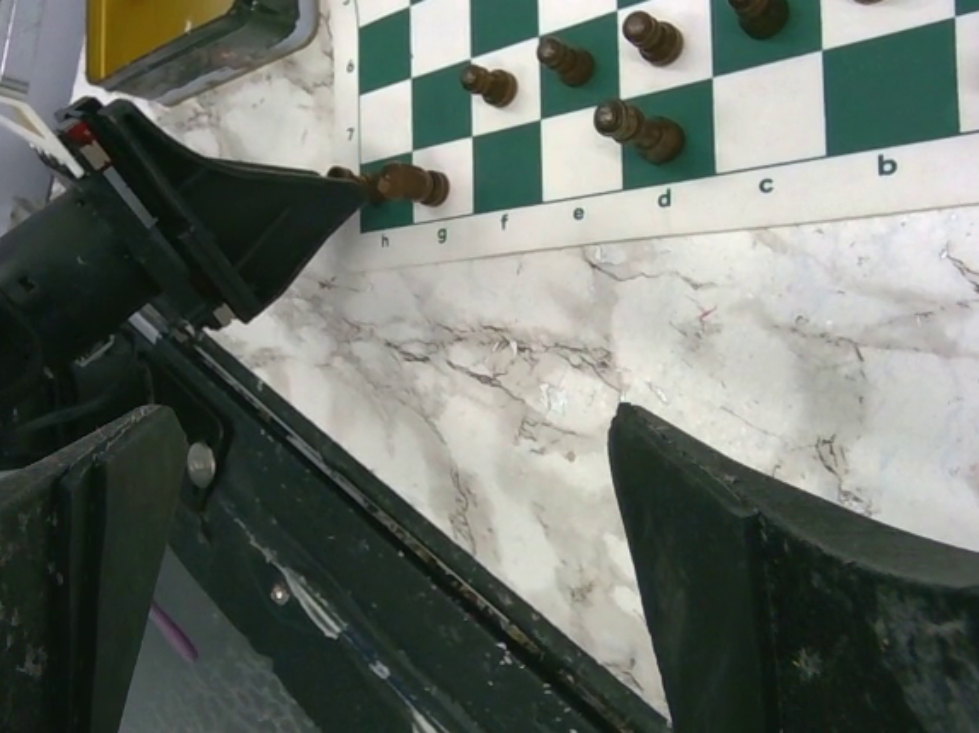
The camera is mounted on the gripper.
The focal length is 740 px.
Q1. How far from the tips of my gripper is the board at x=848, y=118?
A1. Estimated at 19.8 centimetres.

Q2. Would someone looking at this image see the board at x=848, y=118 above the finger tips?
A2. Yes.

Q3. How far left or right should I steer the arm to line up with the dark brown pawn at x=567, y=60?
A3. 6.6 centimetres right or so.

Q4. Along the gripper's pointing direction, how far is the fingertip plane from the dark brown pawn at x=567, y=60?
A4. Roughly 19.3 centimetres.

